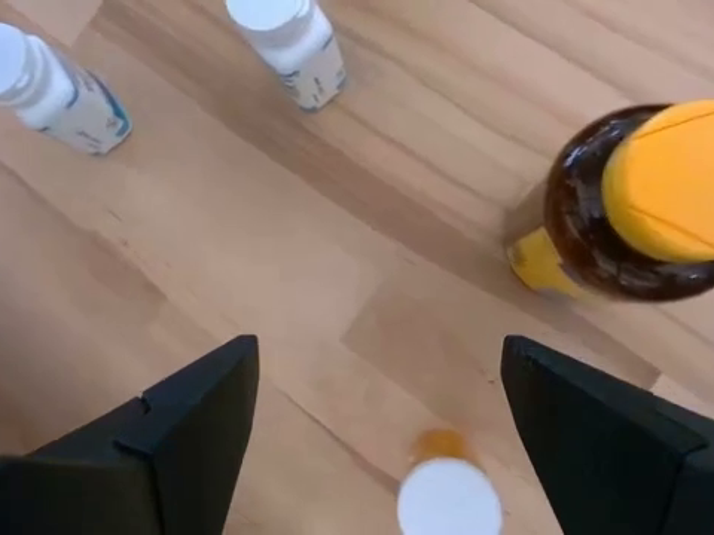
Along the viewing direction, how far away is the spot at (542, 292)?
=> 26.4cm
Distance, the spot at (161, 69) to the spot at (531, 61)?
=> 23.5cm
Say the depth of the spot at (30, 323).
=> 31.6cm
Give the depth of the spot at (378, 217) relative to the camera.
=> 28.9cm
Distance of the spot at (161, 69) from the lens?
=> 31.5cm
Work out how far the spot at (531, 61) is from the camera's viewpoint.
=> 28.4cm
